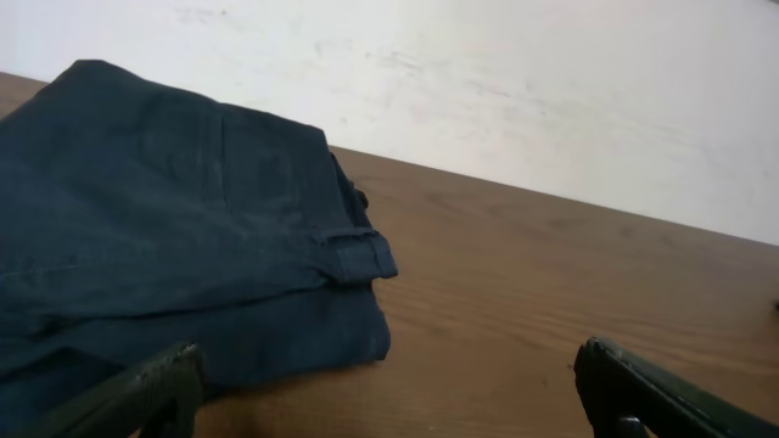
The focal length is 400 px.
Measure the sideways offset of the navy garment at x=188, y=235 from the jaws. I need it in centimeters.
Should be 11.9 centimeters left.
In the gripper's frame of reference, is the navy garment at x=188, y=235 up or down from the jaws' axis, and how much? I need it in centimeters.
Move 3.7 centimeters down.
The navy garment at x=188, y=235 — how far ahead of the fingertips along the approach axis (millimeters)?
Looks like 131 millimeters.
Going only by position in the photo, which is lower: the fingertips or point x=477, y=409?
Point x=477, y=409 is lower in the photo.
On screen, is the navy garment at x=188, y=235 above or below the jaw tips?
The navy garment at x=188, y=235 appears above the jaw tips in the image.
